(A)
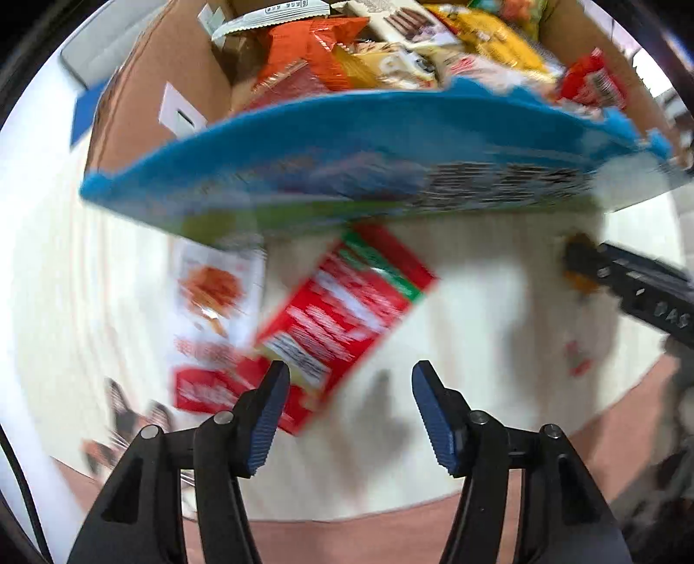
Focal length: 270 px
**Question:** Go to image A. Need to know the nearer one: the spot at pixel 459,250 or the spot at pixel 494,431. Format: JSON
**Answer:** {"answer": "spot at pixel 494,431"}

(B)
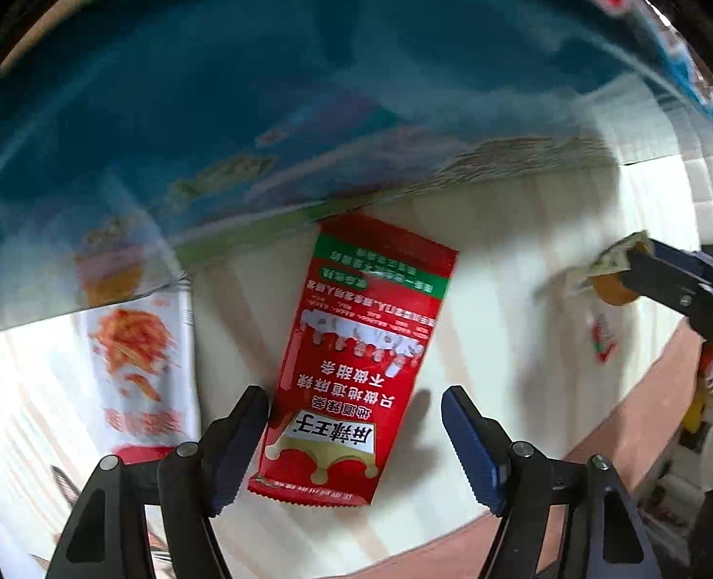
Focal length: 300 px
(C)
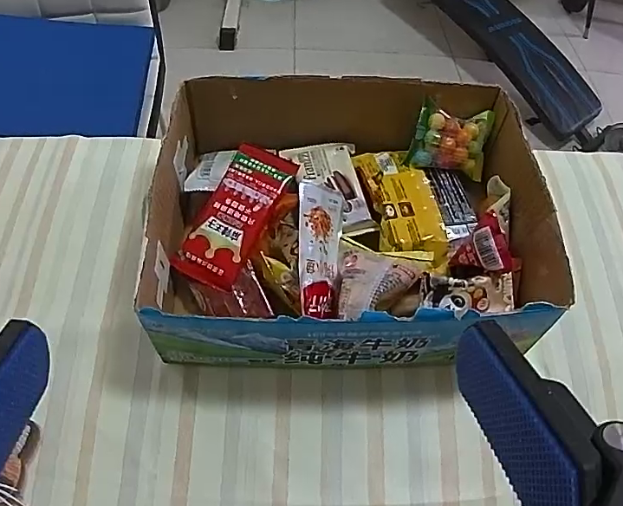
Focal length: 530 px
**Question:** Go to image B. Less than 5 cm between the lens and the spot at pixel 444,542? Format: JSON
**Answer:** {"answer": false}

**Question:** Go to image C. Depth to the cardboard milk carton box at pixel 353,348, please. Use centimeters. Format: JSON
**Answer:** {"answer_cm": 41.6}

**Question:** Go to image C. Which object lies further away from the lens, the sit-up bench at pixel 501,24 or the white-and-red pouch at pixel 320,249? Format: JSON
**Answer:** {"answer": "sit-up bench"}

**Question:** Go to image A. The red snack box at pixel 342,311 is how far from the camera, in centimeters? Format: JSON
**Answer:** {"answer_cm": 16.1}

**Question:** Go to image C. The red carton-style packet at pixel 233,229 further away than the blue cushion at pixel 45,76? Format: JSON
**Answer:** {"answer": false}

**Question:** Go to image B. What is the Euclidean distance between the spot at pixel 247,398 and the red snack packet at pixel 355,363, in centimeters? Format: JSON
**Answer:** {"answer_cm": 3.8}

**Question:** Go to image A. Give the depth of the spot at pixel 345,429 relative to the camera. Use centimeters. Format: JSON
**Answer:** {"answer_cm": 16.2}

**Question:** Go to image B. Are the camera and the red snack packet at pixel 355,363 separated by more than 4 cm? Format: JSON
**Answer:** {"answer": true}

